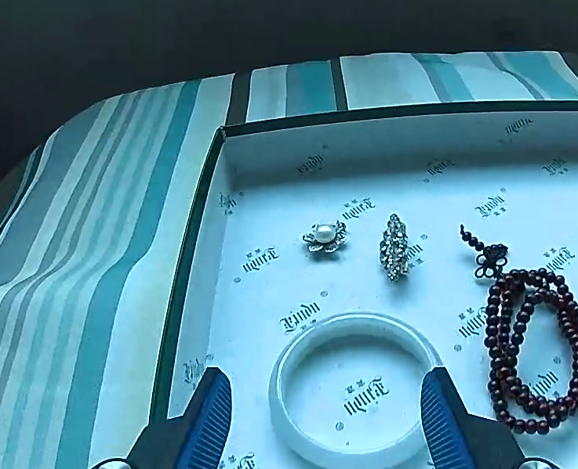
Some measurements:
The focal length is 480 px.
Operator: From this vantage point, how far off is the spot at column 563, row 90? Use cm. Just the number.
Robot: 34.4
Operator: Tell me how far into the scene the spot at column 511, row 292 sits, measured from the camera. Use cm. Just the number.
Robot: 18.7
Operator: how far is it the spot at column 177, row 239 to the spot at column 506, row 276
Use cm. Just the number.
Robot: 18.5
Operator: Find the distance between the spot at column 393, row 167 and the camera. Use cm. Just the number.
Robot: 27.8
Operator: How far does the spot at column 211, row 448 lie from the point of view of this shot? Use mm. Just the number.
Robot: 100
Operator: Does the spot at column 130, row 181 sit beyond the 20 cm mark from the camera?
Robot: yes
